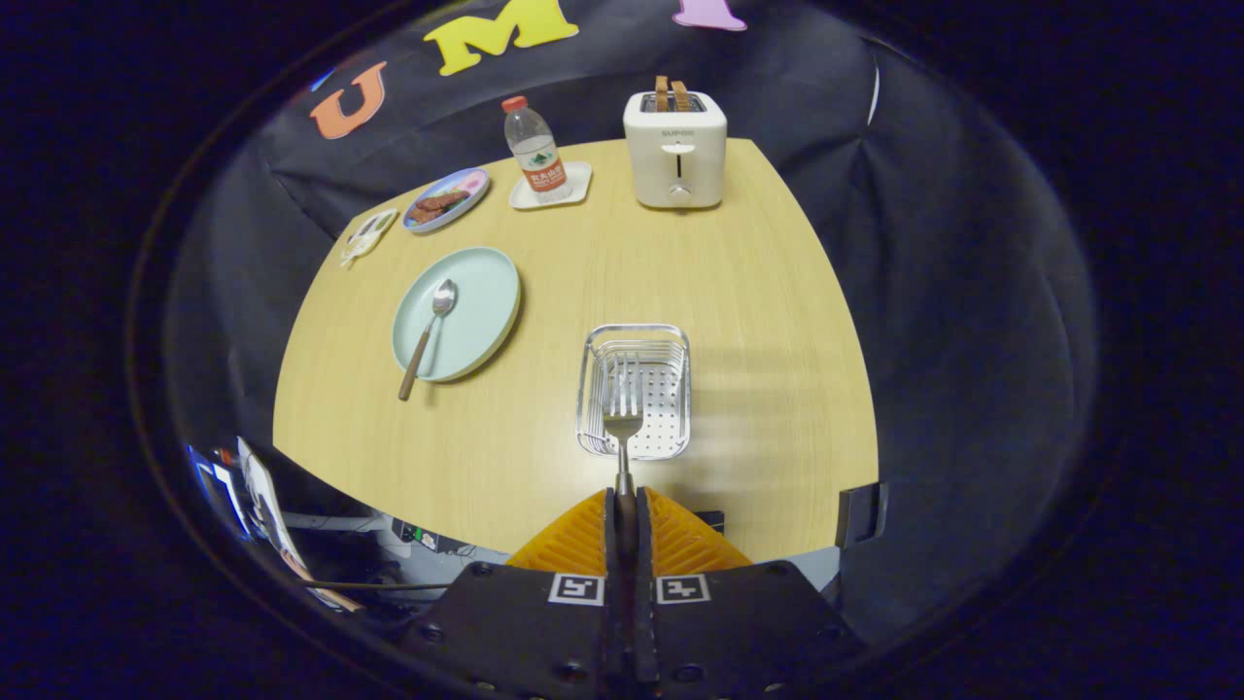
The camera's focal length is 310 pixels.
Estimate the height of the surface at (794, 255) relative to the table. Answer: Approximately 0.0 cm.
